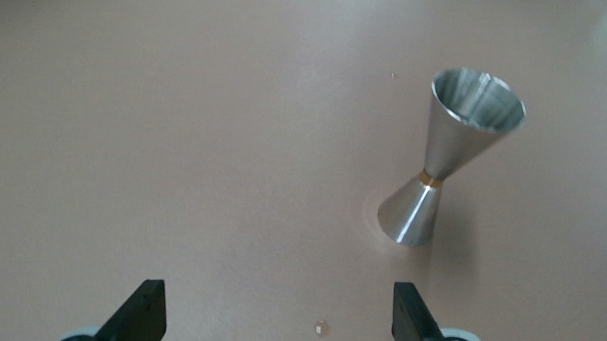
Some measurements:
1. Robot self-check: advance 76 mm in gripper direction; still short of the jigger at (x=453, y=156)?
no
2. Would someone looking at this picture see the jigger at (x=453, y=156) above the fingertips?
yes
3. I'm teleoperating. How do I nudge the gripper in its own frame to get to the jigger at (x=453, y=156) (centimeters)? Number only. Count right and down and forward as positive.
+8.9, -5.1, +4.5
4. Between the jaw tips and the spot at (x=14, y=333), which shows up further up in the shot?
the jaw tips
